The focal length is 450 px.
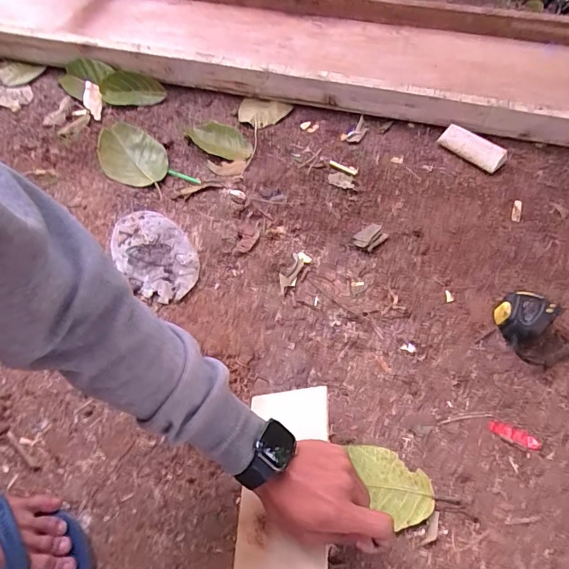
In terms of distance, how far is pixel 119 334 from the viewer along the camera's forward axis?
0.373 m

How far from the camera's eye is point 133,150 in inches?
35.84

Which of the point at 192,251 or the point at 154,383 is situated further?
the point at 192,251

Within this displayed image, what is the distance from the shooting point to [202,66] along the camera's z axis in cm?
103.6

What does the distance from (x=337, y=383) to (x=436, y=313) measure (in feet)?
0.627

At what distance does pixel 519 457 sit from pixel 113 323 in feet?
1.599

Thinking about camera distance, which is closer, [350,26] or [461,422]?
[461,422]

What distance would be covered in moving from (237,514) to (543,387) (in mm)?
425

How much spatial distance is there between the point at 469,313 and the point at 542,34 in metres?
1.011

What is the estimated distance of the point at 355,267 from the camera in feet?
2.397

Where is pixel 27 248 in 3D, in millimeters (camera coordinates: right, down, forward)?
(-163, -23, 289)

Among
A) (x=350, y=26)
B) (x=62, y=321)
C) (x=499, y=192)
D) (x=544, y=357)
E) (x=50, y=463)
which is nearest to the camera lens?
(x=62, y=321)

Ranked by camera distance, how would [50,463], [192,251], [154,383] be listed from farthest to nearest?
[192,251], [50,463], [154,383]

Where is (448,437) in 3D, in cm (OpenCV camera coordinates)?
(20.2, 18.8, 55.7)

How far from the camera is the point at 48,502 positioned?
478 millimetres

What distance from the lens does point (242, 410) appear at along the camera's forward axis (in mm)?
443

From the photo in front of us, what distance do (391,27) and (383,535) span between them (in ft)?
4.369

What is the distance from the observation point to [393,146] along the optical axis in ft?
3.165

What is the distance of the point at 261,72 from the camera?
3.398 ft

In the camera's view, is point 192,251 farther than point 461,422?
Yes

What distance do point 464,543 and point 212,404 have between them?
31.5cm

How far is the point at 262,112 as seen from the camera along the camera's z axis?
1.048 meters

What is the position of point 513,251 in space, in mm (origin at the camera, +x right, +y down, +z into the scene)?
(381, -55, 756)
